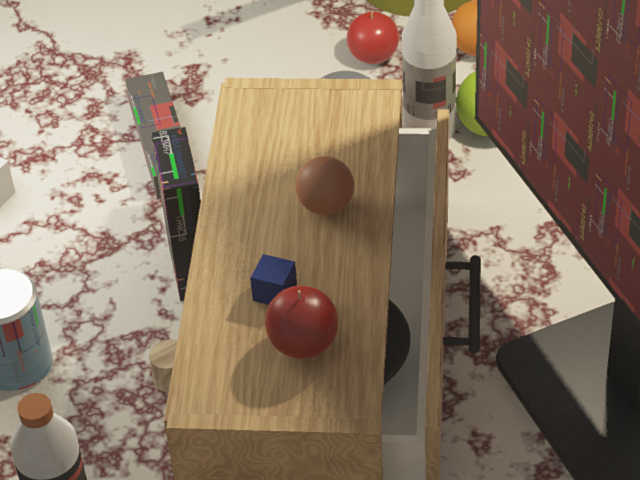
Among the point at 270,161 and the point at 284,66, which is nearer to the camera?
the point at 270,161

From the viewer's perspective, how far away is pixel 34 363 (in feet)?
5.807

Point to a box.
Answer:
[178,198]

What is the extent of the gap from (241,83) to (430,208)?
247 mm

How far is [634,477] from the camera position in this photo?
1666 millimetres

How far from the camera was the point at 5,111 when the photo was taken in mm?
2093

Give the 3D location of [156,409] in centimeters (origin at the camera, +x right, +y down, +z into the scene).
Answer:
(-16.4, 17.0, 176.5)

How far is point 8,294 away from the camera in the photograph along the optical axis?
68.24 inches

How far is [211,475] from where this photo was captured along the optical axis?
1.572 m

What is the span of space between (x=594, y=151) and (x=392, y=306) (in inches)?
11.48

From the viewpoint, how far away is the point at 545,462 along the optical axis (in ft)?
5.564

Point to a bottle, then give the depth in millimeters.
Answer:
(45, 443), 1567 millimeters

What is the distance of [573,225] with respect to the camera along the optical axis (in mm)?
1685

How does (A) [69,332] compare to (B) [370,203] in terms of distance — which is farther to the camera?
(A) [69,332]

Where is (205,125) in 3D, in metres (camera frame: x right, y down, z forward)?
(-0.134, -0.134, 2.058)

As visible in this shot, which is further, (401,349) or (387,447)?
(401,349)

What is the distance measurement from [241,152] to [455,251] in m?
0.278

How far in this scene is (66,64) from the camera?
2148mm

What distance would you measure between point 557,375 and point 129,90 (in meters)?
0.628
